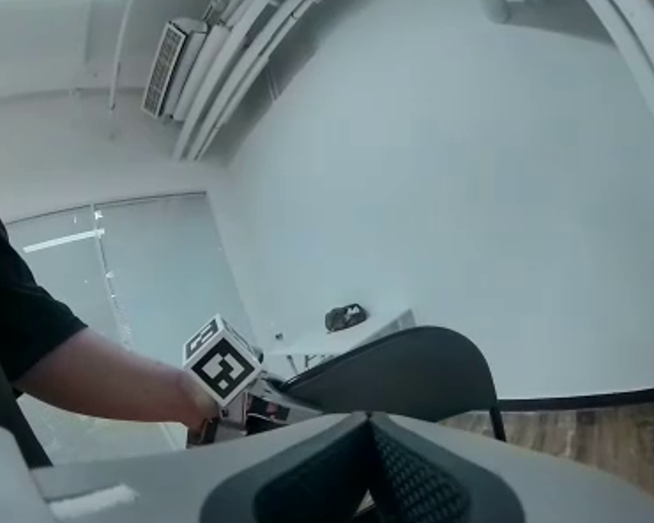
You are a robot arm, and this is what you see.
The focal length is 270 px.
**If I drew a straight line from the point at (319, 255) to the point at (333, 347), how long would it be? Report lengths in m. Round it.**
Close to 0.9 metres.

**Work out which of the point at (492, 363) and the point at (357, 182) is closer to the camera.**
The point at (492, 363) is closest.

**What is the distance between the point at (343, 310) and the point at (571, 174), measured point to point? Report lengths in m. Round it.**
Somewhere around 1.6 metres.

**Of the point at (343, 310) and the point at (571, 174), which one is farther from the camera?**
The point at (343, 310) is more distant.

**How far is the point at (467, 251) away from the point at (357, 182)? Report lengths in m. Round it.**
Around 0.8 metres.

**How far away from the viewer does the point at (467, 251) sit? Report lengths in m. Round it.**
1.3 metres.

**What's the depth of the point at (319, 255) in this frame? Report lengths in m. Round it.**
Roughly 2.1 metres.

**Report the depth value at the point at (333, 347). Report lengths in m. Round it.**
It's 1.4 metres away.

